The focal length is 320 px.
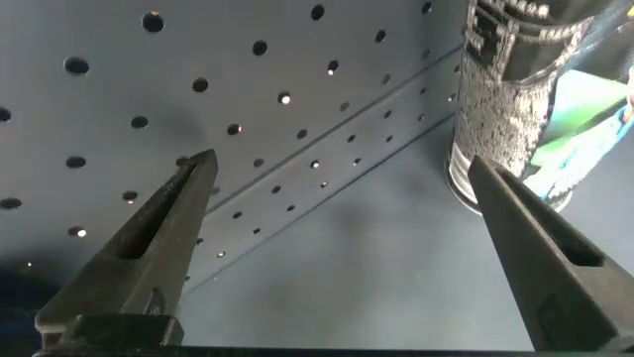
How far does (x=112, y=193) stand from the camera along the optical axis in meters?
0.123

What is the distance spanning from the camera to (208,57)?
0.347ft

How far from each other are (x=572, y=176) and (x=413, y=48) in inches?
3.51

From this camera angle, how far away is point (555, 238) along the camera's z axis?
85 mm

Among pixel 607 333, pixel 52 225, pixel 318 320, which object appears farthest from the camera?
pixel 318 320

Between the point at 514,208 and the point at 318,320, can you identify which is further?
the point at 318,320

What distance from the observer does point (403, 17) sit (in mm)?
136

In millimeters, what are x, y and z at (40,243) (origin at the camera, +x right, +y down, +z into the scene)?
(-104, 22, 121)

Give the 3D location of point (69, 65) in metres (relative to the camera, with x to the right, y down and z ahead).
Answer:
(-0.067, -0.032, 0.087)

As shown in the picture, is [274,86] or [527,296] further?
[274,86]

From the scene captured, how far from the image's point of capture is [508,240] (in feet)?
0.319

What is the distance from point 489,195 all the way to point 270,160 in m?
0.094

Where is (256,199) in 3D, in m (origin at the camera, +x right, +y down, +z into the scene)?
(-0.032, 0.008, 0.170)

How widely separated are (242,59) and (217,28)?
0.014m

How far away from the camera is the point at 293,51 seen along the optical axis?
0.120 m

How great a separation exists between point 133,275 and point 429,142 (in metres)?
0.177

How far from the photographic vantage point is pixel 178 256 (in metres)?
0.093

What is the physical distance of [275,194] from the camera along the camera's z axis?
0.575ft

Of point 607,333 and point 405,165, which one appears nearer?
point 607,333

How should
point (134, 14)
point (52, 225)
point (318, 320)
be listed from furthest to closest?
point (318, 320) → point (52, 225) → point (134, 14)

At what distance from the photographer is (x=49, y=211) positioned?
11.4cm

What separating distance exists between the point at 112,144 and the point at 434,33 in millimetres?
143
